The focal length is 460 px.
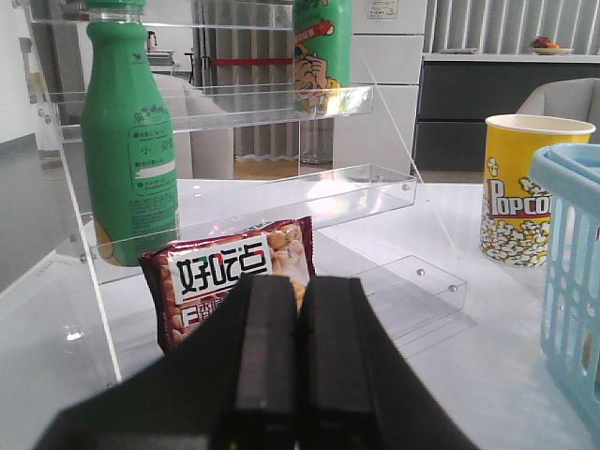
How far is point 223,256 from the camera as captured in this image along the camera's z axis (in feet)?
1.137

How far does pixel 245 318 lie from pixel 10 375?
398mm

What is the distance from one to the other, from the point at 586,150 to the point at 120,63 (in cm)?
37.7

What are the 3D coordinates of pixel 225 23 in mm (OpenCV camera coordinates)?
(-84, -201, 515)

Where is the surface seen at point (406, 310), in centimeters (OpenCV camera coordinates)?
(11.3, 11.4, 49.3)

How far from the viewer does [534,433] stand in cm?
33.8

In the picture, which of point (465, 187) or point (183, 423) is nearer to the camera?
point (183, 423)

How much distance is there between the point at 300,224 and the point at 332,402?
323 millimetres

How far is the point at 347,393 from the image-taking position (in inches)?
2.84

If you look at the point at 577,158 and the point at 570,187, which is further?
the point at 577,158

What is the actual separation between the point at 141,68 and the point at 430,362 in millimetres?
342

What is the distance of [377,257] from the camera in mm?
618

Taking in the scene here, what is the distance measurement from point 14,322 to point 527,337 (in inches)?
19.98

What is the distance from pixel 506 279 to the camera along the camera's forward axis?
0.559 metres

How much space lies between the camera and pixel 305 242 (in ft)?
1.286

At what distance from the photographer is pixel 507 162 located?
21.81 inches

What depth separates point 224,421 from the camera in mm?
66

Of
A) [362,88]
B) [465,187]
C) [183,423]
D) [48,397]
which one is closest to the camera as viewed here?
[183,423]

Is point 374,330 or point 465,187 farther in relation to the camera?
point 465,187

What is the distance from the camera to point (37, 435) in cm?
33.2

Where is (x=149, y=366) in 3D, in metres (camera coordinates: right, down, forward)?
(-0.024, 0.026, 0.074)

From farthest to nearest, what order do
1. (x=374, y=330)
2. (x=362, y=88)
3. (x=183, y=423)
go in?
(x=362, y=88) → (x=374, y=330) → (x=183, y=423)

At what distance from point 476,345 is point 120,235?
0.334 m
